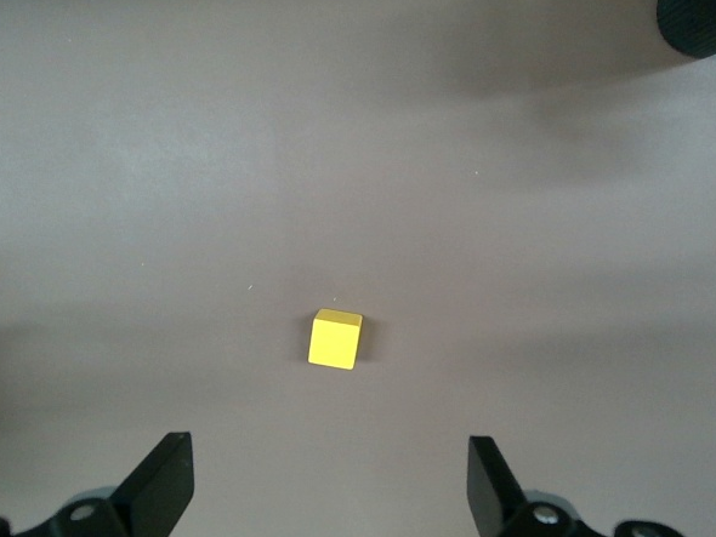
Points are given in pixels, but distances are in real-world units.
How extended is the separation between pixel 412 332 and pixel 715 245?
33.7cm

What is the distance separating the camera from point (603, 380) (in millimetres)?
522

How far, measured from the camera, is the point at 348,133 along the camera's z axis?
0.51m

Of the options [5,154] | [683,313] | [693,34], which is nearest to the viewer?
[693,34]

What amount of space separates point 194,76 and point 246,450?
1.444ft

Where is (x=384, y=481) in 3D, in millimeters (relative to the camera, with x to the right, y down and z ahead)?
(32, 261, 566)

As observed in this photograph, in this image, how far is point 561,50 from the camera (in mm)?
477

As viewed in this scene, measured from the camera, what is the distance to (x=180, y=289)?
55.3 cm

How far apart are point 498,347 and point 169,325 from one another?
386 millimetres

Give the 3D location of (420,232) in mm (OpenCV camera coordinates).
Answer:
(69, -40, 517)

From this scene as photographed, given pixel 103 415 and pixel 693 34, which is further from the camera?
pixel 103 415

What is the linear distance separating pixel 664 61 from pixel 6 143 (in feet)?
2.37

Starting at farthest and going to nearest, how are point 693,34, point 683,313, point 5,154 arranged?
point 5,154 → point 683,313 → point 693,34

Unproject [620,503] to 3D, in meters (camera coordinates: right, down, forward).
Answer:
(0.312, 0.280, 0.542)

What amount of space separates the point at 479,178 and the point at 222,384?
383 millimetres

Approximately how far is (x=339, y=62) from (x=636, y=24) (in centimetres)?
30.2

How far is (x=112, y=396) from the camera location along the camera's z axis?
583 millimetres

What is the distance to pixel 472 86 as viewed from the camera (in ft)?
1.61

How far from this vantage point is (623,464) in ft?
1.75

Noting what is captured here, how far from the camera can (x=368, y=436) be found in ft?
1.84

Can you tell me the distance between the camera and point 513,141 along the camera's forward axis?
19.45 inches

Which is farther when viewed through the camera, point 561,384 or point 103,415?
point 103,415

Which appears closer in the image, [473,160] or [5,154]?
[473,160]
